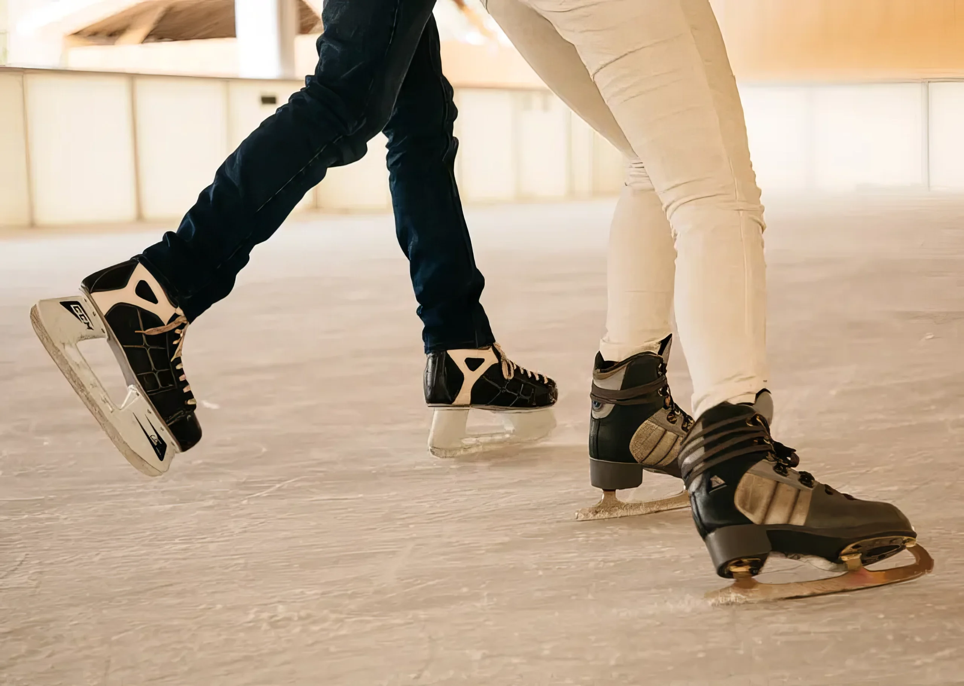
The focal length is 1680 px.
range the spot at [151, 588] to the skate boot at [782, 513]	0.85 m
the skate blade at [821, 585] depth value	2.18 m
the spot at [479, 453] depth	2.98 m
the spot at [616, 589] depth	2.23 m
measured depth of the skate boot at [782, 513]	2.17 m
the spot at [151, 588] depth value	2.27 m
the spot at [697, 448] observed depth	2.22 m
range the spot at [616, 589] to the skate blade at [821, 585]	0.27 m
